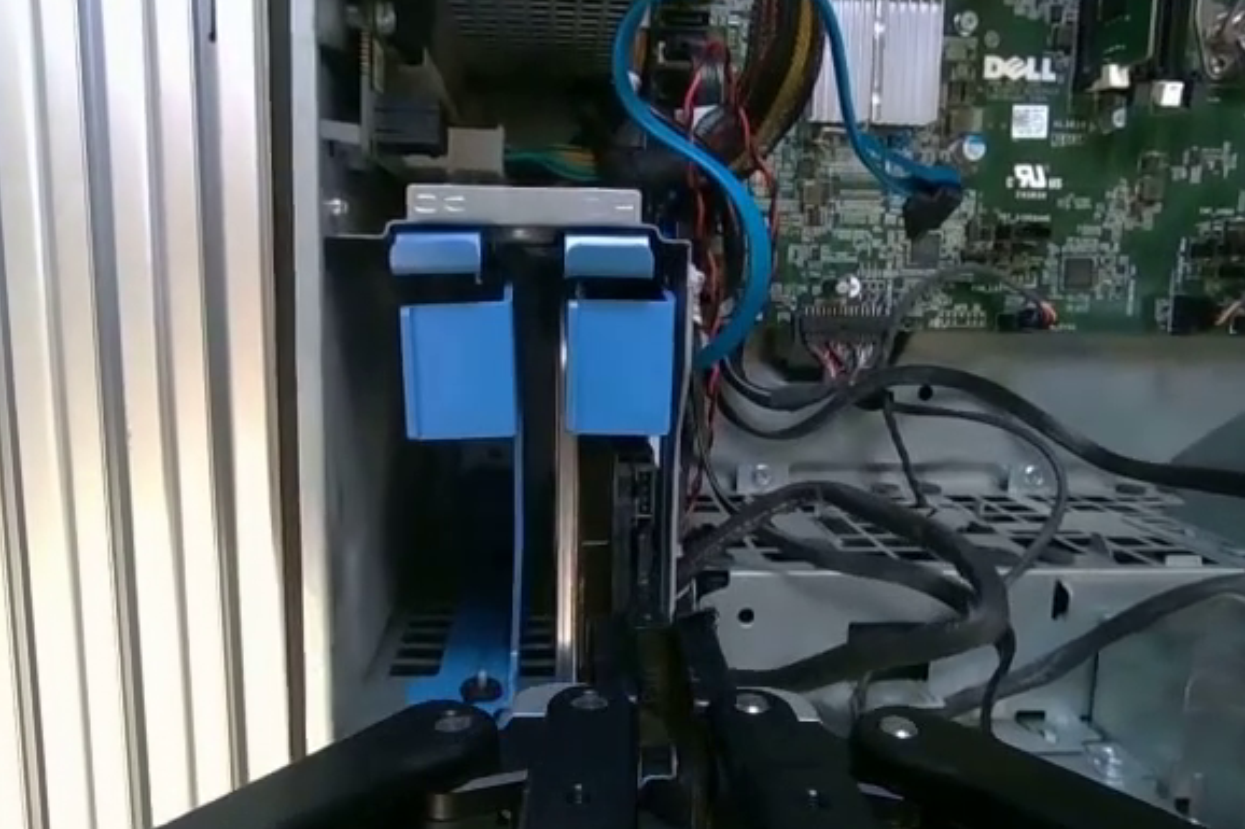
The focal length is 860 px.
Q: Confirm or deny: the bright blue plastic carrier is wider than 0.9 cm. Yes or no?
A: Yes.
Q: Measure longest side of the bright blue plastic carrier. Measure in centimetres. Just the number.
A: 3.9
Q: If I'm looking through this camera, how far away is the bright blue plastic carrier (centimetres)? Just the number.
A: 16.6
